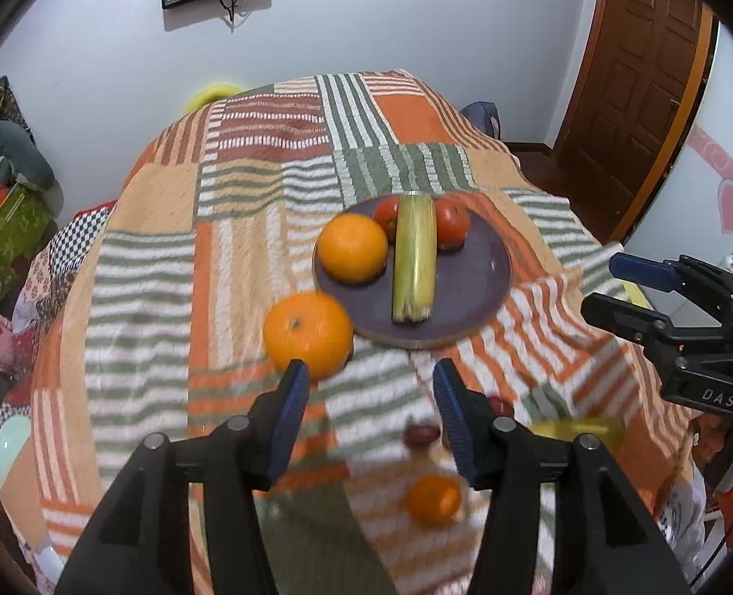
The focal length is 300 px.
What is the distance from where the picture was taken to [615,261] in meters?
0.156

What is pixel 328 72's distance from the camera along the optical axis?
3.254ft

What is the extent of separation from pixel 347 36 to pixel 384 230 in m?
1.157

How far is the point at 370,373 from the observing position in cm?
22.7

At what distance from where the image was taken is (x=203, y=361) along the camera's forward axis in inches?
9.21

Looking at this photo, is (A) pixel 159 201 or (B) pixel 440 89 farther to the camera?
(B) pixel 440 89

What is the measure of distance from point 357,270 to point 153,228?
255 millimetres

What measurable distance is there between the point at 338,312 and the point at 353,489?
0.410 ft

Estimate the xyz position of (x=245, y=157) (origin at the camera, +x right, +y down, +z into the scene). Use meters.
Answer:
(-0.171, -0.195, 0.362)

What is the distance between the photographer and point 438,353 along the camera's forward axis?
23.6 centimetres

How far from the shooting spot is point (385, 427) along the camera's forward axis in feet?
0.652

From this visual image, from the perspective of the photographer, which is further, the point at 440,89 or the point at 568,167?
the point at 568,167

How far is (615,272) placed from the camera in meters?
0.158

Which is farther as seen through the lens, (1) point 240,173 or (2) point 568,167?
(2) point 568,167

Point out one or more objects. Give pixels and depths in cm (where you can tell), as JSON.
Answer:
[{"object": "plate", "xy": [489, 288], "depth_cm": 26.2}, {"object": "brown panelled wooden door", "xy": [639, 73]}]

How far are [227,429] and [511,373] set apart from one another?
21.6cm

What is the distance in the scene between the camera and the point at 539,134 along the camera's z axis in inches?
65.89

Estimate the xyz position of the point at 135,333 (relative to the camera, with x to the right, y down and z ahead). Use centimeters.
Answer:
(-22.3, 3.6, 22.4)
